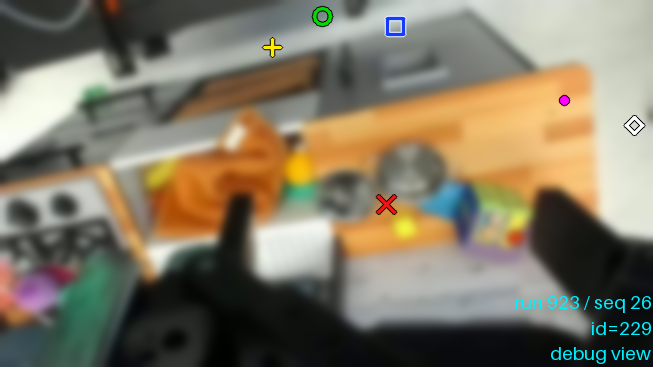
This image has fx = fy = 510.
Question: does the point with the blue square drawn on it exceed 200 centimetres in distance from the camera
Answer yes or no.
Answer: No

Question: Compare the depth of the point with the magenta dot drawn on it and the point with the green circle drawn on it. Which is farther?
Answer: The point with the green circle drawn on it

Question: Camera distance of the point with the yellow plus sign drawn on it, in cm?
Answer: 130.0 centimetres

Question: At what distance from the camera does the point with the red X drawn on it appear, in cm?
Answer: 79.5 centimetres

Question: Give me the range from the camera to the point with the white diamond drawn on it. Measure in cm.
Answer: 130.5 centimetres

